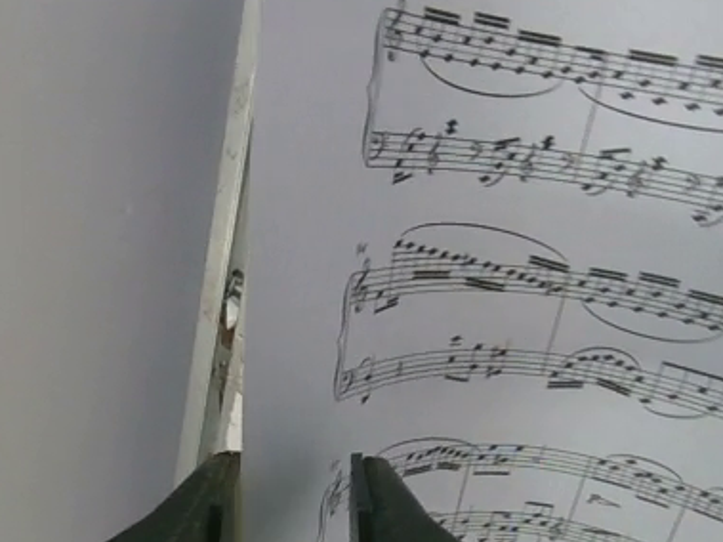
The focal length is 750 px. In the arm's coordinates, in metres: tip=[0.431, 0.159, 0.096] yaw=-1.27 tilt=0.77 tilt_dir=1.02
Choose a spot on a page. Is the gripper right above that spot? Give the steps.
Page: pixel (596, 226)
Going straight down, the gripper lands at: (298, 472)
Gap right in the picture ~ 0.039 m
Gap up in the picture ~ 0.045 m
Picture right, in the arm's axes = (cos(yaw), sin(yaw)) = (cos(-1.27), sin(-1.27)) = (0.296, -0.955)
Picture up, in the arm's axes = (-sin(yaw), cos(yaw)) = (0.955, 0.296)
Move = gap right * picture right + gap up * picture up = 0.039 * (0.296, -0.955) + 0.045 * (0.955, 0.296) = (0.055, -0.024) m
New position = tip + move = (0.431, 0.159) + (0.055, -0.024) = (0.486, 0.135) m
Length of the move = sqrt(0.055**2 + (-0.024)**2) = 0.060 m
Lined up (within 0.02 m)? 0.060 >= 0.02, so no
